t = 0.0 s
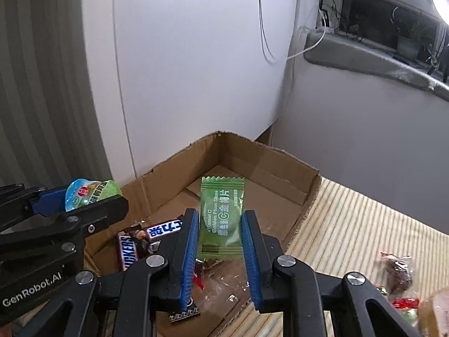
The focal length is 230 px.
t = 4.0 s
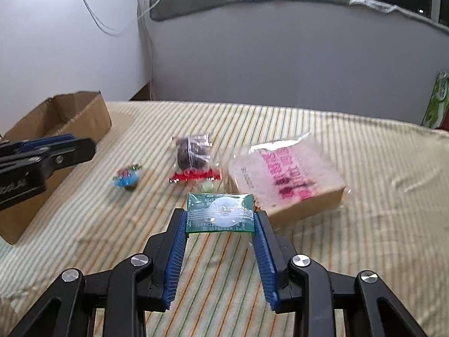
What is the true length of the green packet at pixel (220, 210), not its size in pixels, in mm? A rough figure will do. 32
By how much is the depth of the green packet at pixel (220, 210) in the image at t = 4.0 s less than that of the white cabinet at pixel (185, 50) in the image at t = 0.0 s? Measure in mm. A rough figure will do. 192
